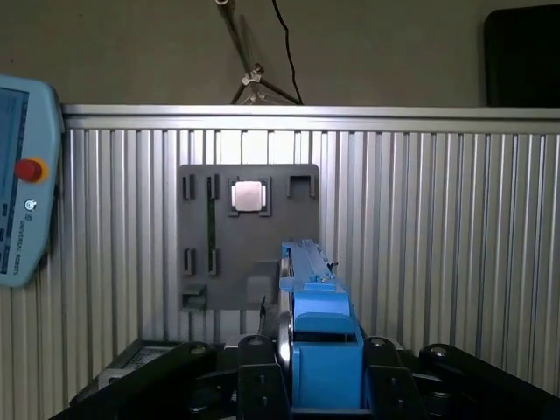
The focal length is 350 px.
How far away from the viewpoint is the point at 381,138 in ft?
1.662

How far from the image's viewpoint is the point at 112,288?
0.522 metres

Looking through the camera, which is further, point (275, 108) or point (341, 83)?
point (341, 83)

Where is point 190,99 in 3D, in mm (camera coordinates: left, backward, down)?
(337, -1306, -437)

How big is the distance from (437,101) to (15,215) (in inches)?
51.79

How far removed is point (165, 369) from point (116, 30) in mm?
1539

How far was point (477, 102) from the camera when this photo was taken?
127.1 cm

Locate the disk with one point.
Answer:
(302, 263)

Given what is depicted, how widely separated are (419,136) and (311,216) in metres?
0.198

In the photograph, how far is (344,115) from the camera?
0.504 m

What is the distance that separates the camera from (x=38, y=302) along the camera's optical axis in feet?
1.738

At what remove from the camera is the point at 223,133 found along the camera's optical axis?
509mm

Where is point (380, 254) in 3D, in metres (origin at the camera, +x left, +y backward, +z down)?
(-0.148, -0.510, 0.058)

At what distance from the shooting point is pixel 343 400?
110 millimetres

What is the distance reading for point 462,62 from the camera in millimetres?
1277

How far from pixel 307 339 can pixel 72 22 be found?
1637 mm

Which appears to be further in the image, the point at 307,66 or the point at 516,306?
the point at 307,66

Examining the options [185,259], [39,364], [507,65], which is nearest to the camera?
[185,259]
